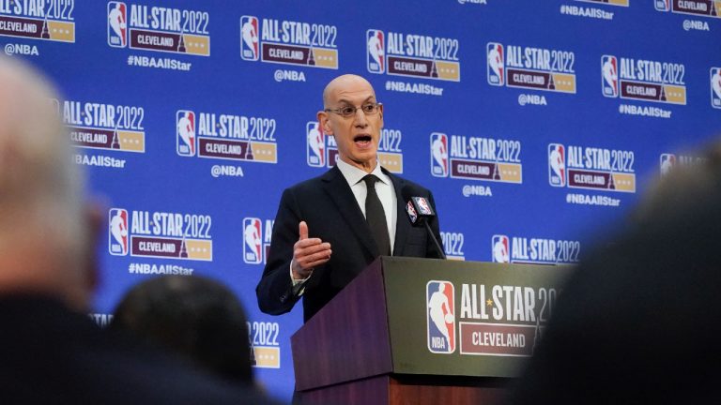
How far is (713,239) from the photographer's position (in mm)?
1023

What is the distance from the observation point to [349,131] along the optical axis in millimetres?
7387

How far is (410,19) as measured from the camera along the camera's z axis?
42.0 feet

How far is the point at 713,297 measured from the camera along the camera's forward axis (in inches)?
39.7

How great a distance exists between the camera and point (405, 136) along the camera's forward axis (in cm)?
1253

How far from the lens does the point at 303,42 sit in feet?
40.0

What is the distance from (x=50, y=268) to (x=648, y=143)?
12469 millimetres

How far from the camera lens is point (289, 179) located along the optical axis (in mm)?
11961

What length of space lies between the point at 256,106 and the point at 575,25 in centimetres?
262

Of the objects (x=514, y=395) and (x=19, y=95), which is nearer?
(x=514, y=395)

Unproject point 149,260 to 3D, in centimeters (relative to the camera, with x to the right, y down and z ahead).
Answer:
(-109, 30, 1123)

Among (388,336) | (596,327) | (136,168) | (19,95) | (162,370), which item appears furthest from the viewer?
(136,168)

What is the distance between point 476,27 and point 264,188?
2001 millimetres

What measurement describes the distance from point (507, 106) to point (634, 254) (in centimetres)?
1211

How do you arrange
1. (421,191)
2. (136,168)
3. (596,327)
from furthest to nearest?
(136,168)
(421,191)
(596,327)

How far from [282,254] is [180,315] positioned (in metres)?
3.96

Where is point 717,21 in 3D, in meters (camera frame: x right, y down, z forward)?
(2.36, -1.20, 14.37)

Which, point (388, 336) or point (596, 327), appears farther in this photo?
point (388, 336)

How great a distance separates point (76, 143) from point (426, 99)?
11254 mm

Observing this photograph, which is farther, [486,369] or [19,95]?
[486,369]

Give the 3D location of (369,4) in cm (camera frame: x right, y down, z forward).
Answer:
(5, -115, 1266)

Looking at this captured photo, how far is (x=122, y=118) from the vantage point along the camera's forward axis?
37.2ft

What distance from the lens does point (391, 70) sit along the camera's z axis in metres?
12.5
